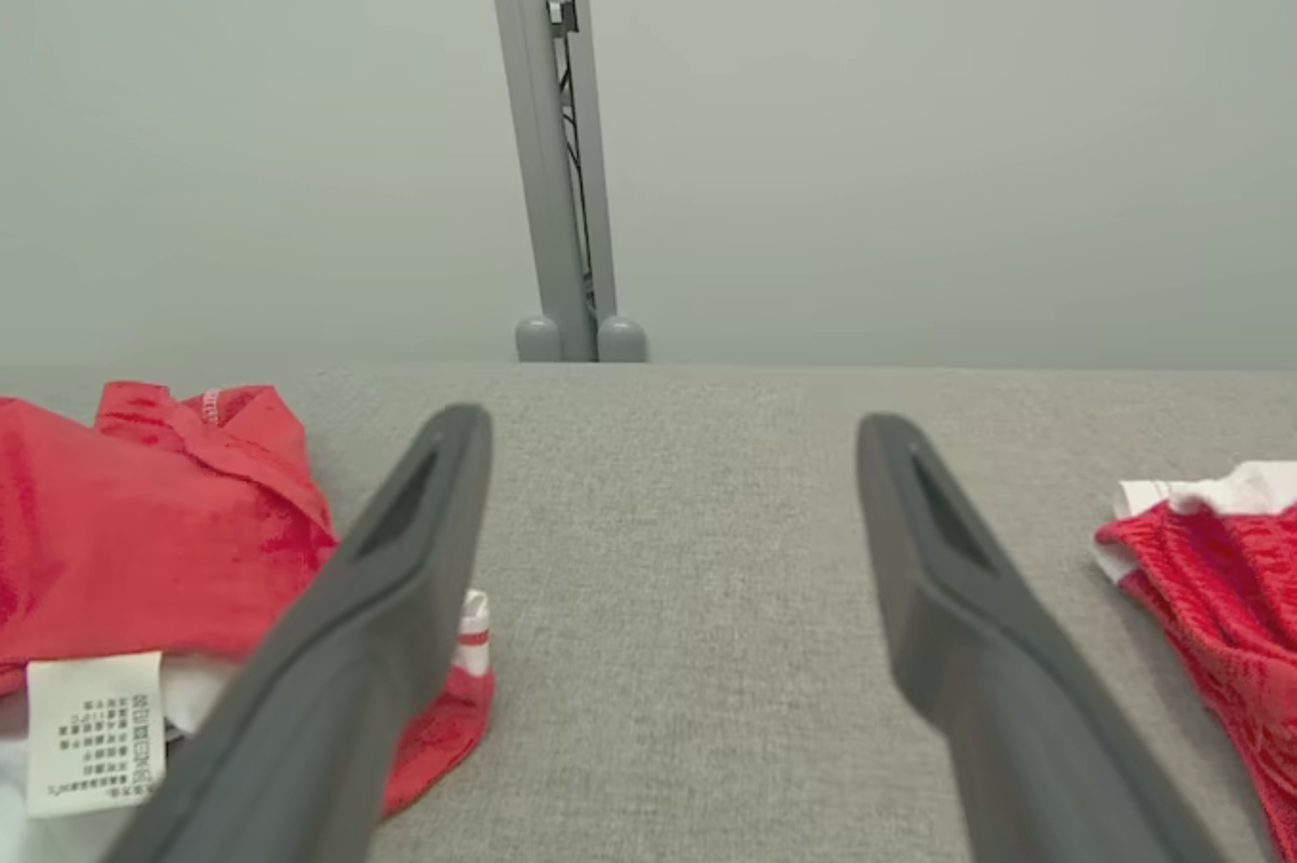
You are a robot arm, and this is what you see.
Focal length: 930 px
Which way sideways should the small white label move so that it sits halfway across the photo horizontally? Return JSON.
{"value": "right"}
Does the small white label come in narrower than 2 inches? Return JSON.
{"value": true}
